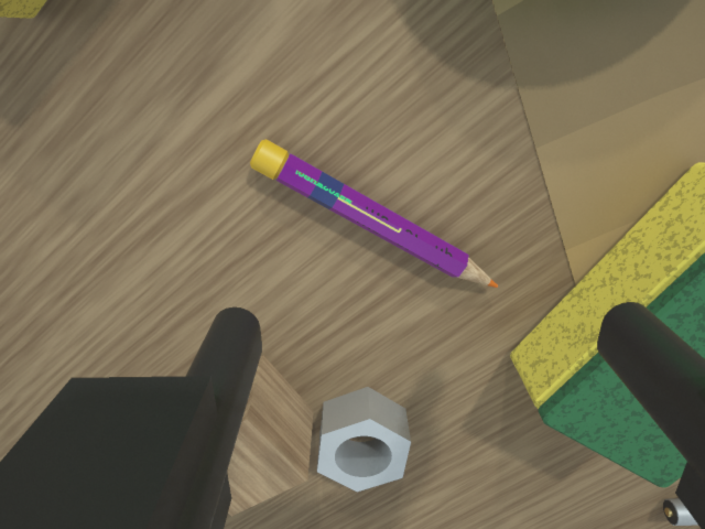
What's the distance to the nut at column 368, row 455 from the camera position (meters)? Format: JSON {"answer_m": 0.186}
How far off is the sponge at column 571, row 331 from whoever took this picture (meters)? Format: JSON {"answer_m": 0.150}
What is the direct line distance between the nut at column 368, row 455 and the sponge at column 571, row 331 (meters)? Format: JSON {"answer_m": 0.090}
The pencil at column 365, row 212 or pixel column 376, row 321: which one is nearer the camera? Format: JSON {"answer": "pencil at column 365, row 212"}
